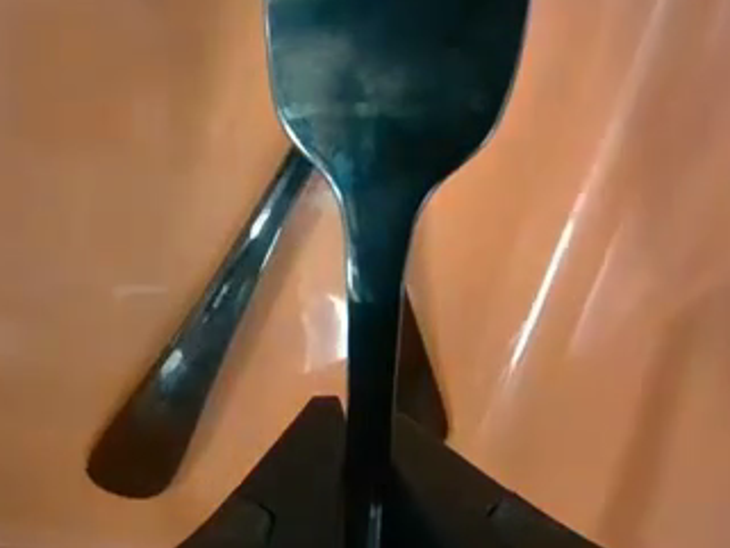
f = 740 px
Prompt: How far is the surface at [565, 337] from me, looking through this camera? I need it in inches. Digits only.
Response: 6.9

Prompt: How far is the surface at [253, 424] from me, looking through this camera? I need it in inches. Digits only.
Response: 6.6

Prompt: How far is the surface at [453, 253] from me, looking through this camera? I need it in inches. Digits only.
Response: 6.2

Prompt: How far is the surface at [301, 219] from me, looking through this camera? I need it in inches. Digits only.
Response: 5.8

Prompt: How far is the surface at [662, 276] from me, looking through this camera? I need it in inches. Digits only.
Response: 6.7

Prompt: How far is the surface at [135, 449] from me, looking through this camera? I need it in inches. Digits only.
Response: 6.5

